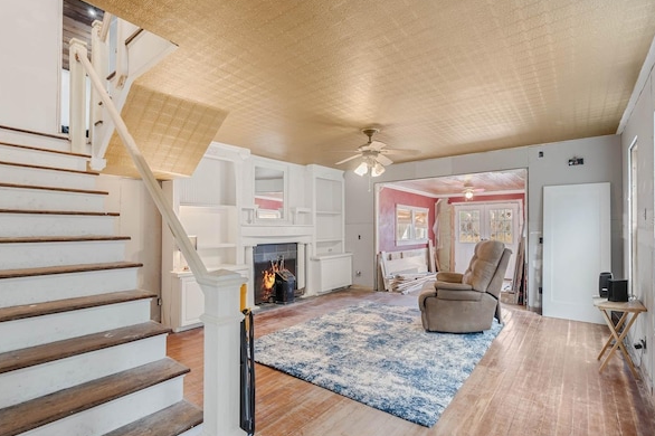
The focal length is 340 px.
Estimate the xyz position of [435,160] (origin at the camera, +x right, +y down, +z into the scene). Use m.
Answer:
(2.01, -1.07, 6.25)

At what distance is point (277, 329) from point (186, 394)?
70.6 inches

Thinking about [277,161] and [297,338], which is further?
[277,161]

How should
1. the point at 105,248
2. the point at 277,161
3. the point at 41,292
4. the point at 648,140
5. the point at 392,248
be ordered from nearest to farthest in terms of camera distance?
the point at 41,292 → the point at 105,248 → the point at 648,140 → the point at 277,161 → the point at 392,248

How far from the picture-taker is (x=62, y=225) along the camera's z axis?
2207 millimetres

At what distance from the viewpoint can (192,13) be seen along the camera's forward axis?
206 cm

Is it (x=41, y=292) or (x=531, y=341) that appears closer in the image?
(x=41, y=292)

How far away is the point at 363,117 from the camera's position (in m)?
3.87

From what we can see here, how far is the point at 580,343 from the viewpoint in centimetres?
378

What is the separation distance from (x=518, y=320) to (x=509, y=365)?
5.91ft

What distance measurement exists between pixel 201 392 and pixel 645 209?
13.2 feet

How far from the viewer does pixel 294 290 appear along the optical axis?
613 cm

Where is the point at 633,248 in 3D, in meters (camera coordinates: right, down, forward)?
(3.42, 0.35, 3.72)

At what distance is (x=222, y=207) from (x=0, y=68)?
9.01 ft

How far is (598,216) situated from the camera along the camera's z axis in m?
4.64

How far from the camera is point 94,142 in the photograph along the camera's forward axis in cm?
317

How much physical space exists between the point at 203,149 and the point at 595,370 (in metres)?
4.57

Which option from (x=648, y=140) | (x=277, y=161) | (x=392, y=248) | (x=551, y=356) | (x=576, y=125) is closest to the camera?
(x=648, y=140)

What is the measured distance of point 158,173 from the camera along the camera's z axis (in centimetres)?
409

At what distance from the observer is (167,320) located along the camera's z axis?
448 cm

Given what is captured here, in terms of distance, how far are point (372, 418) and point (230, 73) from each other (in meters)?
2.87

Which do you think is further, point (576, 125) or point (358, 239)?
point (358, 239)

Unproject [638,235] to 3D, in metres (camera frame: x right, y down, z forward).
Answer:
(3.00, 0.17, 3.21)
